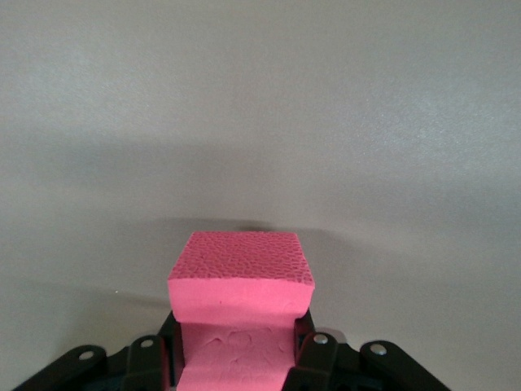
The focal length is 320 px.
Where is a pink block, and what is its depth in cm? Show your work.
Position in the image: (241, 285)
Edges: (173, 311), (305, 311)
Apparent span = 305 - 173 = 132 px
Physical span ≈ 5.3 cm
Depth = focal length · physical span / apparent span = 320 · 5.3 / 132 = 12.8 cm
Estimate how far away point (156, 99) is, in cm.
21.3
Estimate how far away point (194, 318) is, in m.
0.12
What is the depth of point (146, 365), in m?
0.10
